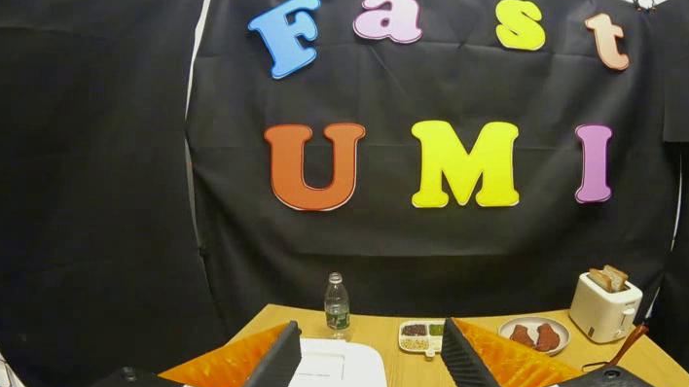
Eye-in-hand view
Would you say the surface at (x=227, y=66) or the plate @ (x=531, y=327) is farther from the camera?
the surface at (x=227, y=66)

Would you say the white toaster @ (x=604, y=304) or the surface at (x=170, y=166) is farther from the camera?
the surface at (x=170, y=166)

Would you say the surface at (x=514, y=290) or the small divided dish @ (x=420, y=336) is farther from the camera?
the surface at (x=514, y=290)

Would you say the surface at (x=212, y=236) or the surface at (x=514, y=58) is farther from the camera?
the surface at (x=212, y=236)

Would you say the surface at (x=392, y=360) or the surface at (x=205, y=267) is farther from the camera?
the surface at (x=205, y=267)

